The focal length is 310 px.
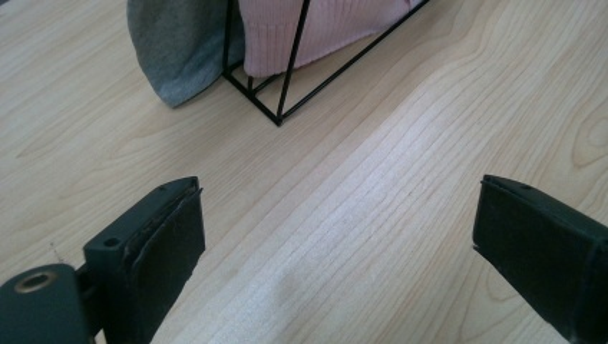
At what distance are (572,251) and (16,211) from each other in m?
0.290

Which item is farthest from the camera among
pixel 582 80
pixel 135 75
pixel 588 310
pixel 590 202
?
pixel 135 75

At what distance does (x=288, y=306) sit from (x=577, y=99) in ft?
0.751

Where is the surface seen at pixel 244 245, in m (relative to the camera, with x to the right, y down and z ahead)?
(-0.036, 0.044, 0.186)

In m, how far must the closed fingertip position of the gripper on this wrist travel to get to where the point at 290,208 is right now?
0.083

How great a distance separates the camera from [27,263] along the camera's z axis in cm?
19.4

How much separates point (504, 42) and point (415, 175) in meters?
0.133

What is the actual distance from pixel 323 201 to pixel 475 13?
0.646 ft

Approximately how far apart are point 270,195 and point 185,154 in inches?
2.72

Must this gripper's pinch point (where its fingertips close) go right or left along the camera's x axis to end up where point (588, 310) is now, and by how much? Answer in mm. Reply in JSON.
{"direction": "right", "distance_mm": 47}

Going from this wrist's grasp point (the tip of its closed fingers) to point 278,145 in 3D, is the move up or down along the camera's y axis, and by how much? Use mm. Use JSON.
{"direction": "up", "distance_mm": 26}

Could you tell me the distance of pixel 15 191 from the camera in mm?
216

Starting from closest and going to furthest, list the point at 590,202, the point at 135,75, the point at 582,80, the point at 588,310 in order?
the point at 588,310 → the point at 590,202 → the point at 582,80 → the point at 135,75

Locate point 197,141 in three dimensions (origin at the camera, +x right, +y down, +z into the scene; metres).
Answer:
(-0.076, -0.022, 0.219)

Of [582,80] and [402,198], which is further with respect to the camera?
[582,80]

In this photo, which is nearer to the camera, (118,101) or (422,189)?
(422,189)

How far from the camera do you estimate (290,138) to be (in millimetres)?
213

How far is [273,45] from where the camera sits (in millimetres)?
189

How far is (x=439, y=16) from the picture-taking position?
0.809ft

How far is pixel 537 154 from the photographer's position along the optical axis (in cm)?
19.3

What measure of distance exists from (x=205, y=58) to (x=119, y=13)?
5.16 inches

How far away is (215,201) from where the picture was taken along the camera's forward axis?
0.199 metres

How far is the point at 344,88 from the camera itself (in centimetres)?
22.6

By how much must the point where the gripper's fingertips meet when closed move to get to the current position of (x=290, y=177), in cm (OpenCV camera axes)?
(-1.9, -0.4, 8.8)

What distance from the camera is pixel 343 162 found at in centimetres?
20.2

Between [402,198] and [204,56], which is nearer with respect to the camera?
[402,198]

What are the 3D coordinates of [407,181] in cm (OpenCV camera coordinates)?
(6.4, 0.6, 19.3)
